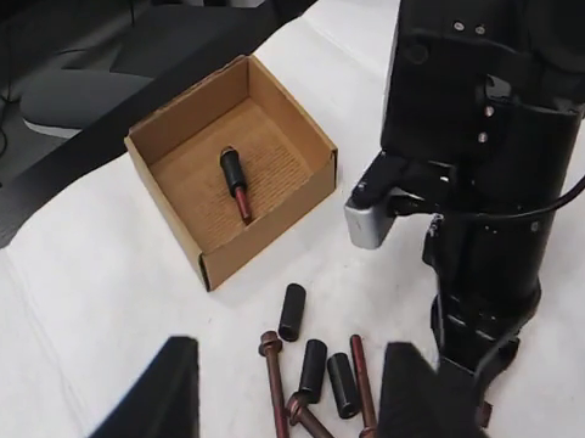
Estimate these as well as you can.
The image puts point 401,331 at a depth of 41.5 cm.
The image puts the box located at 274,224 at a depth of 46.1 cm.
The image puts point 259,276 at a depth of 45.7 cm.
The image puts point 67,184 at a depth of 54.2 cm.
